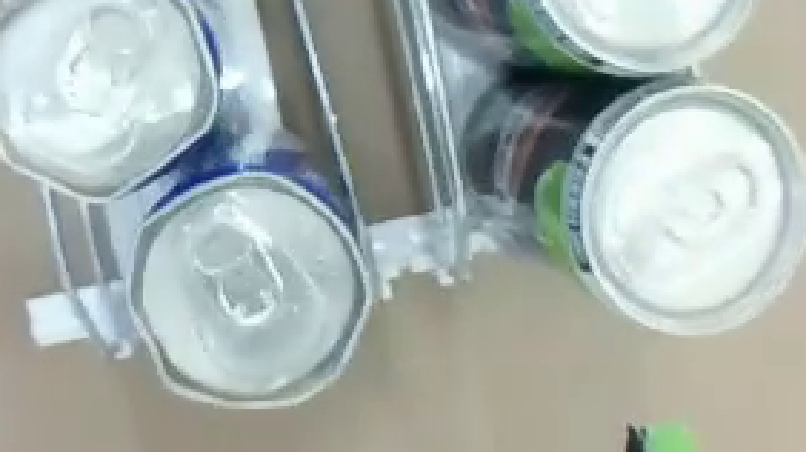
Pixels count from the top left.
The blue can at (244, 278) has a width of 48mm.
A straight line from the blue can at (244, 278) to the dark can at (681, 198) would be 95mm long.
